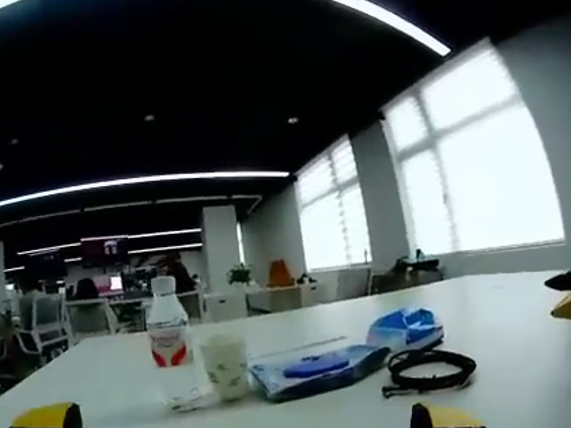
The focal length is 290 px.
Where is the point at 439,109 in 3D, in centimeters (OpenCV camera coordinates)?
(154.9, -112.3, 248.4)

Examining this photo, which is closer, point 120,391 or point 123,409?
point 123,409

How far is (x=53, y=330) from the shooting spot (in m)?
1.92

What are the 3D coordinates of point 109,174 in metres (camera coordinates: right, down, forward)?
(-2.608, -0.721, 3.792)

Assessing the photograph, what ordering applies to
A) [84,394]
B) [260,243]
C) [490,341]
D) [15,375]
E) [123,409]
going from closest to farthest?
[123,409] → [84,394] → [490,341] → [15,375] → [260,243]

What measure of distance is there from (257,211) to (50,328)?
4.99 m

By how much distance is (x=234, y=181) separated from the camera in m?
5.57

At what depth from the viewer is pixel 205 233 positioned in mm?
5611

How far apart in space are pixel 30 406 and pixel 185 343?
1.006 feet

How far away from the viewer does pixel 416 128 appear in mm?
2821

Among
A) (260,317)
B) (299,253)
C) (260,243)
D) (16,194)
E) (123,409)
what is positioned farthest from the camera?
(260,243)

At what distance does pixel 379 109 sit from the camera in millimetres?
3293

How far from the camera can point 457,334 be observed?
47.7cm

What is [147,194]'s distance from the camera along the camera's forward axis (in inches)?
200.46

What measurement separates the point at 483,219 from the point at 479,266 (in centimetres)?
41.0

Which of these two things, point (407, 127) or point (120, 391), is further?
point (407, 127)

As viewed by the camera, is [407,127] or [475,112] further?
[407,127]

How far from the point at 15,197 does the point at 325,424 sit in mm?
4950

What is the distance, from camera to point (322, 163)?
463.1 cm

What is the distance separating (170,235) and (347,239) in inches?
137.55

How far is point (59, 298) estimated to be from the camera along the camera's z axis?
6.824 feet

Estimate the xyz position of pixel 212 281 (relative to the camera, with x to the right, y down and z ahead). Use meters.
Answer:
(-1.425, 1.316, 5.431)

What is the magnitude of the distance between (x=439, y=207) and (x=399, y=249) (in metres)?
0.73
